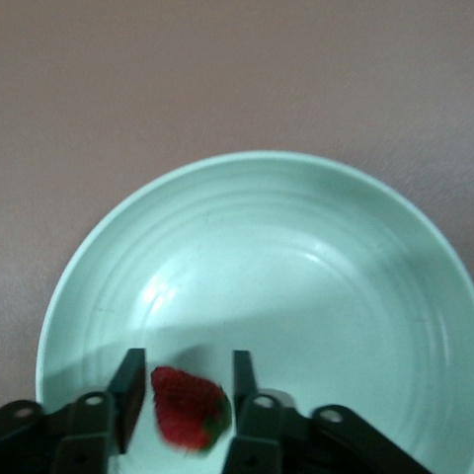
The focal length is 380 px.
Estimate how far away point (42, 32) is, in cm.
19.3
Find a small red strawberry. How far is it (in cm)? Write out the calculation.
Position in the image: (189, 409)
Edge pixels: (188, 373), (197, 451)
Span in pixels = sqrt((197 - 188)^2 + (451 - 373)^2) = 79 px
Physical span ≈ 2.8 cm
Depth = focal length * physical span / span in pixels = 380 * 2.8 / 79 = 13.5 cm
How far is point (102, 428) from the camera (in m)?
0.10
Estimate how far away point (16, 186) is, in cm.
19.2
